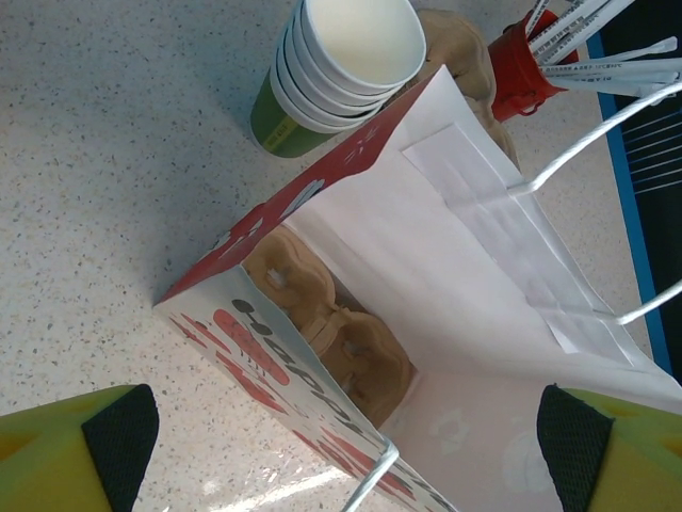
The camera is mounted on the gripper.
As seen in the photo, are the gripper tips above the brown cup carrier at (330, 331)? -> No.
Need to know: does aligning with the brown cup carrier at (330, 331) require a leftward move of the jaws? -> Yes
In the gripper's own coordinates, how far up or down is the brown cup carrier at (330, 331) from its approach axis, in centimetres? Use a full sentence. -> The gripper's vertical error to the brown cup carrier at (330, 331), expressed in its own frame, is 13.8 centimetres down.
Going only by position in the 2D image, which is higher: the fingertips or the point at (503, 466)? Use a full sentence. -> In the 2D image, the fingertips appear higher than the point at (503, 466).
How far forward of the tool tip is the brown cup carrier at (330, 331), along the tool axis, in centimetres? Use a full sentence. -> Projected onto the approach axis, the distance from the fingertips to the brown cup carrier at (330, 331) comes to 20.8 centimetres.
